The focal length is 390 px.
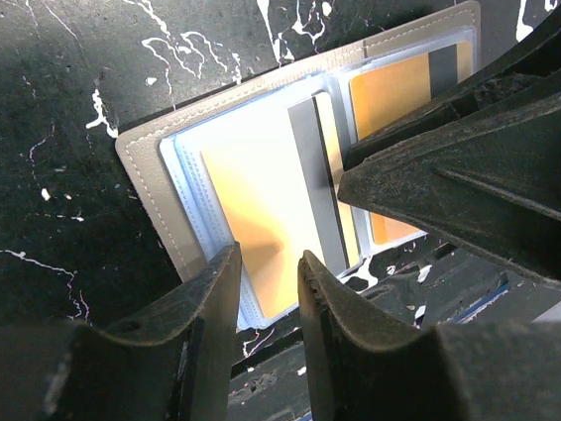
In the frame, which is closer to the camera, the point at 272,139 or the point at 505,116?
the point at 505,116

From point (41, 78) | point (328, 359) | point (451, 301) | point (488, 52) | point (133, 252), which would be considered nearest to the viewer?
point (328, 359)

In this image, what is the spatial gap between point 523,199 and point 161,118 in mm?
120

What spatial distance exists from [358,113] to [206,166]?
0.223ft

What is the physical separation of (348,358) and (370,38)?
0.474ft

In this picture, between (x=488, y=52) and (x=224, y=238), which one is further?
(x=488, y=52)

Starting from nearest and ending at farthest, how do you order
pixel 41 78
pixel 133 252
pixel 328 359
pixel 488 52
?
pixel 328 359 → pixel 41 78 → pixel 133 252 → pixel 488 52

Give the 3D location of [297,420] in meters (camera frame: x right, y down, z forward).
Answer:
(0.011, 0.129, 0.238)

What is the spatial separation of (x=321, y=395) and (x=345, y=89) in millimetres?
119

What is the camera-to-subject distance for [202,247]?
6.03 inches

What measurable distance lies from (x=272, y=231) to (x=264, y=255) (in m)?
0.011

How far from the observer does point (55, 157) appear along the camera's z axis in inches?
4.78

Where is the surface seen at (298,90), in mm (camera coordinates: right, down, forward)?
(7, -46, 148)

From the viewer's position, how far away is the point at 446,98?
0.478ft

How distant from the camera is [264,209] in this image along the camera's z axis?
0.518 feet

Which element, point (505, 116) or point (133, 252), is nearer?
point (505, 116)

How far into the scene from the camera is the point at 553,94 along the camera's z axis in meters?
0.104

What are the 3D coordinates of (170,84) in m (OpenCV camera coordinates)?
(-0.037, -0.043, 0.130)

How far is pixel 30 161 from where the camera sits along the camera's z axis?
0.388 ft

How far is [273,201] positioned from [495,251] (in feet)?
0.270

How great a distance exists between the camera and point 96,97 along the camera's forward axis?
0.397ft

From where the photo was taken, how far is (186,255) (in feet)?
0.500

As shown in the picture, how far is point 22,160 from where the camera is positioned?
11.7 cm
